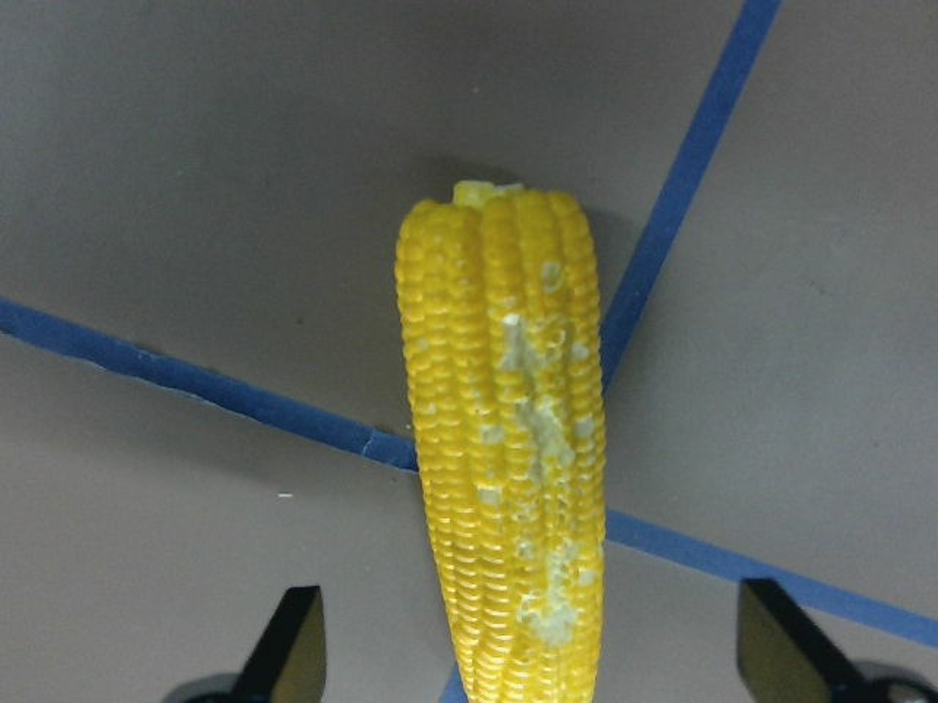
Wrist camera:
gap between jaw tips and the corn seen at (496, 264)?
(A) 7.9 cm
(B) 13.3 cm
(A) 7.9 cm
